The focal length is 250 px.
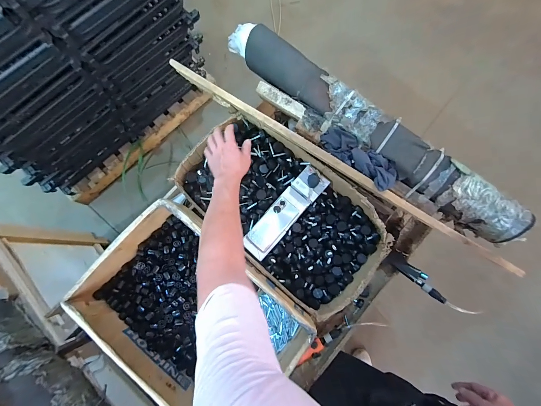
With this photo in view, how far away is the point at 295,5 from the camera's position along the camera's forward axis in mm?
1778

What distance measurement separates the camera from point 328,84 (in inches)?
27.08

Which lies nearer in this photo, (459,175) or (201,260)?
(201,260)

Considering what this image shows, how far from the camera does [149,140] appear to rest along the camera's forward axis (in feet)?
4.976

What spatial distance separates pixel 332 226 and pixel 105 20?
110.0 centimetres

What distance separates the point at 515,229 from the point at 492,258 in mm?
98

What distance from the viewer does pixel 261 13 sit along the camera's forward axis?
181.7 cm

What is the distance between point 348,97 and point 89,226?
5.152 feet

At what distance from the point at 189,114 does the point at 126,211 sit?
0.720 m

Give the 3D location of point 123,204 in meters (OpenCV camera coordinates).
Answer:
(-0.906, 0.011, 1.542)

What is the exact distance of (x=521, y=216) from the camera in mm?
611

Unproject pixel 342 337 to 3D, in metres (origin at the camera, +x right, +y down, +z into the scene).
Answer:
(0.216, 0.402, 0.748)

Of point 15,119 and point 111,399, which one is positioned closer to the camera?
point 111,399

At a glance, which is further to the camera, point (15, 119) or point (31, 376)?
point (15, 119)

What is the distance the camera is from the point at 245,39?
75.9 cm

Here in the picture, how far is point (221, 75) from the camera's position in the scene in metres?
1.729

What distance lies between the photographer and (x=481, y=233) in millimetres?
675

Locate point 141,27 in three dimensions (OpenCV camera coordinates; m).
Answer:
(-0.553, -0.753, 1.075)

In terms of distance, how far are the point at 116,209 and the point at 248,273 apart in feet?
4.222

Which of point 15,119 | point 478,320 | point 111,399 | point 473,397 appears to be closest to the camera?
point 473,397

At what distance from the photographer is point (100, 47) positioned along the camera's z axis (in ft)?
3.153

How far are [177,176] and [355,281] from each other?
0.577m

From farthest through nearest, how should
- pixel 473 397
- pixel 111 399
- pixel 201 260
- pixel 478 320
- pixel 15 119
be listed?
pixel 478 320 > pixel 15 119 > pixel 111 399 > pixel 473 397 > pixel 201 260
